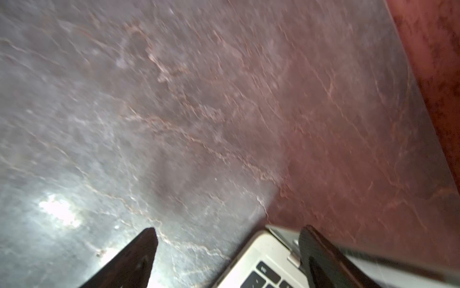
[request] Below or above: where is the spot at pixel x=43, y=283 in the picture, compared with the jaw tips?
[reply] below
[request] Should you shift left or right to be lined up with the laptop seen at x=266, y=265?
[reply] right
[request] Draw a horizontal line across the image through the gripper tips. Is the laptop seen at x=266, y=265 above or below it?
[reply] below
